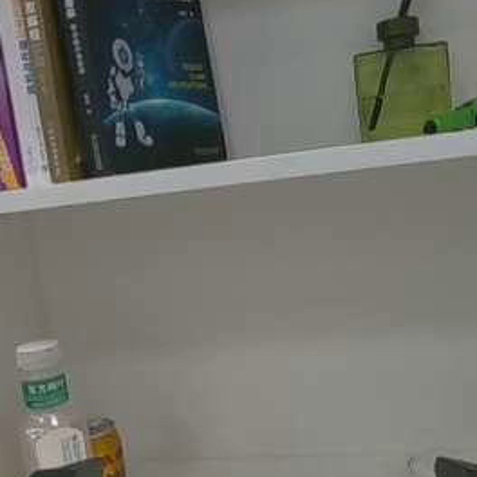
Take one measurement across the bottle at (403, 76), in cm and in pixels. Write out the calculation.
Physical size ≈ 8.6 cm
Opposite edges: (357, 81), (448, 72)
Apparent size = sqrt((448 - 357)^2 + (81 - 72)^2) = 91 px
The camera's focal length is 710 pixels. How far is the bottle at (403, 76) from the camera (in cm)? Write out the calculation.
Distance = focal length * physical size / apparent size = 710 * 8.6 / 91 = 67.1 cm
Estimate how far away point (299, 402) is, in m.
0.821
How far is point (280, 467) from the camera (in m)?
0.809
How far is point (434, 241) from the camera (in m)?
0.751
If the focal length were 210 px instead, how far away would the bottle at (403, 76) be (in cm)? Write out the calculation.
Distance = focal length * physical size / apparent size = 210 * 8.6 / 91 = 19.8 cm
